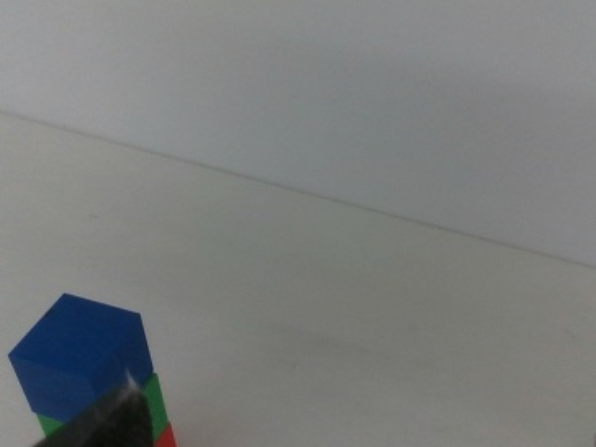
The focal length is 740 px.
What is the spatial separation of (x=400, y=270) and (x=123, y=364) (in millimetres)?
302

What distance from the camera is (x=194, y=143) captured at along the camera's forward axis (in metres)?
0.80

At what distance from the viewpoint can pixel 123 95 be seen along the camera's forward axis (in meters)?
0.80

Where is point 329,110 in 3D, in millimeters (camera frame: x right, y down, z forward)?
(30, -106, 697)

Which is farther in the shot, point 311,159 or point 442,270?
point 311,159

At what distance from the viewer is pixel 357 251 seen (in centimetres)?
66.4

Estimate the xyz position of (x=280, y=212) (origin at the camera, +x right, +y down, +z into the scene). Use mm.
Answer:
(-16, -11, 703)

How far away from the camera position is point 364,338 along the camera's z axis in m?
0.59

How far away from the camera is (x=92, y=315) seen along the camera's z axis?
415mm

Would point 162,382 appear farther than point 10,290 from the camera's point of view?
No

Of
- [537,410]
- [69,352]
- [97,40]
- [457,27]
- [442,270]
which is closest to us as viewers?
[69,352]

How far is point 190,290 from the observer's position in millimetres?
625

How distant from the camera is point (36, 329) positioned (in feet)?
1.35

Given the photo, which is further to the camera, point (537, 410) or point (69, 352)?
point (537, 410)

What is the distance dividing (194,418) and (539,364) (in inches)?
10.52

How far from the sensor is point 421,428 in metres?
0.53

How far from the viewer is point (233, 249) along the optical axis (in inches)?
26.12

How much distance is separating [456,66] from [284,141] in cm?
20.1

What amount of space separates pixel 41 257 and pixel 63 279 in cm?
3.6

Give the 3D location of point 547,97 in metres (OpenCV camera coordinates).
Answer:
(0.201, -0.102, 0.590)

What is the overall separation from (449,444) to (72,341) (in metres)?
0.27

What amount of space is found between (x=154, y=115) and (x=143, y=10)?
11.5 centimetres

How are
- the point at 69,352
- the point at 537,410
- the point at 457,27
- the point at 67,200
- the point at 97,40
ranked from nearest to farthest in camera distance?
the point at 69,352
the point at 537,410
the point at 457,27
the point at 67,200
the point at 97,40
